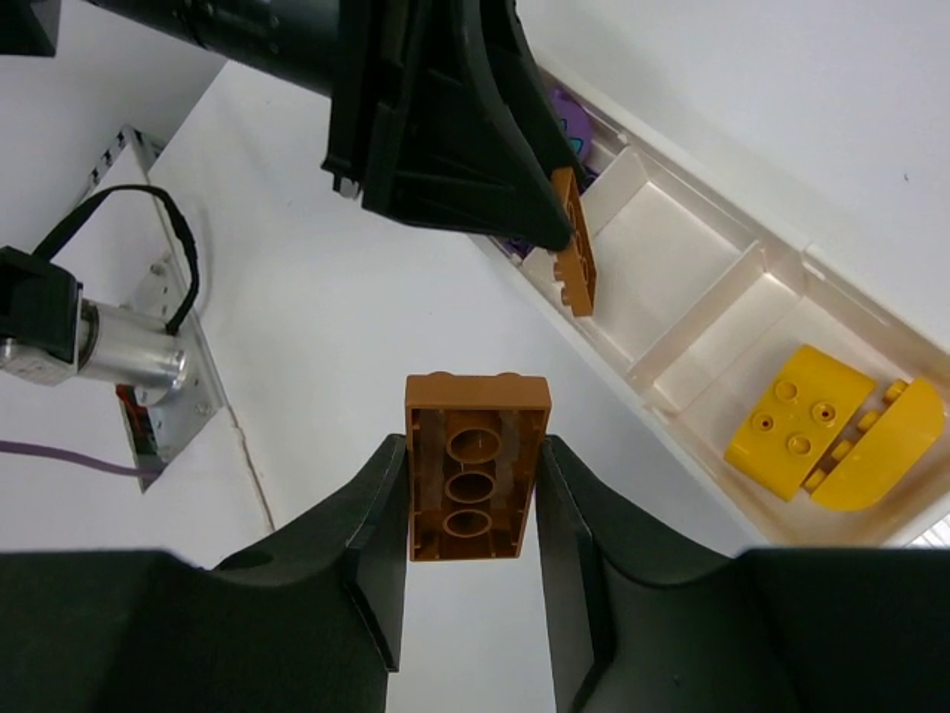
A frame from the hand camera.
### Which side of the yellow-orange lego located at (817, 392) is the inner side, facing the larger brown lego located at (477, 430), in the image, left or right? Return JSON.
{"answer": "left"}

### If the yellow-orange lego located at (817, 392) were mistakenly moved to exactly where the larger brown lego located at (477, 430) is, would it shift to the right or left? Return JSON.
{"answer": "left"}

